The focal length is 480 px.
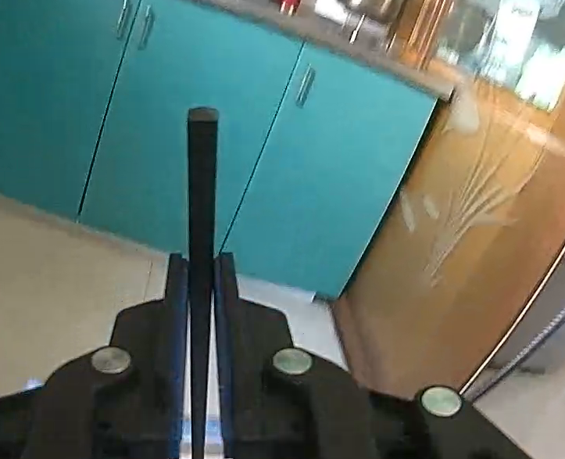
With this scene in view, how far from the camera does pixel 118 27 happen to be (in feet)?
3.442

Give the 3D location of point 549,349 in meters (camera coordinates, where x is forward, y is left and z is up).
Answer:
(1.626, -1.051, -0.498)

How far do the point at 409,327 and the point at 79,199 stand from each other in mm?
958

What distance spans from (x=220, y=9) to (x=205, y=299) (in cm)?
109.8

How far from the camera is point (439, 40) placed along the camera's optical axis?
4.602 ft

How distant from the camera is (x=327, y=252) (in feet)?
4.798

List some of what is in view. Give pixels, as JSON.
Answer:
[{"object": "black chopstick", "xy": [202, 193]}]

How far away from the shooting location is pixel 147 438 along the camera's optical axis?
69 millimetres

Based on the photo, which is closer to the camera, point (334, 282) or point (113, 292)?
point (113, 292)

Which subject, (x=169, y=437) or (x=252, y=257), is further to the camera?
(x=252, y=257)

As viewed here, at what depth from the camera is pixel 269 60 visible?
114.5 cm

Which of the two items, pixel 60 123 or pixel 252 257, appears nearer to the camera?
pixel 60 123

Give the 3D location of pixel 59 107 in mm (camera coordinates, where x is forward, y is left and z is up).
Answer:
(1127, 582, 311)

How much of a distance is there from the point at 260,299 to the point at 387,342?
41.7cm

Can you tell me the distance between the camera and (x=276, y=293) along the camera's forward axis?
151.4 centimetres

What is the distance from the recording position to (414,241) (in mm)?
1269

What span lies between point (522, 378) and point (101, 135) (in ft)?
5.606

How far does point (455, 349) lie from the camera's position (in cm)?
97.1
